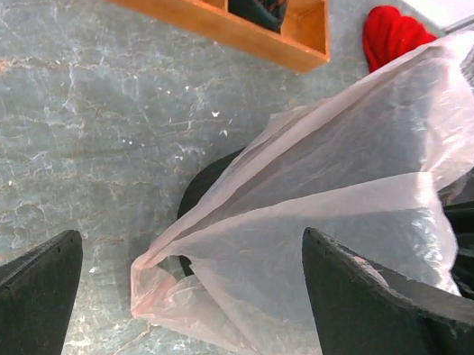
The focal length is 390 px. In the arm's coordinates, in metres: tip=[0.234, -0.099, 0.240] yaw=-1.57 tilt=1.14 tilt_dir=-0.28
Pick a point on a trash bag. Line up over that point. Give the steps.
Trash bag: pixel (448, 123)
Spot straight below the gripper: (55, 252)
Offset right in the image: about 0.120 m
Offset up in the image: about 0.056 m
Image right, in the arm's axes = (cos(yaw), sin(yaw)) = (cos(-1.57), sin(-1.57)) = (0.001, -1.000)
Image up, in the arm's axes = (-sin(yaw), cos(yaw)) = (1.000, 0.001)
Move = offset right * image right + offset up * image up = 0.120 * (0.001, -1.000) + 0.056 * (1.000, 0.001) = (0.056, -0.120) m
Target = tip + move = (0.234, -0.099) + (0.056, -0.120) = (0.290, -0.219) m
Length of the move = sqrt(0.056^2 + (-0.120)^2) = 0.132 m
Lined up to begin with (within 0.02 m)? 0.132 >= 0.02, so no
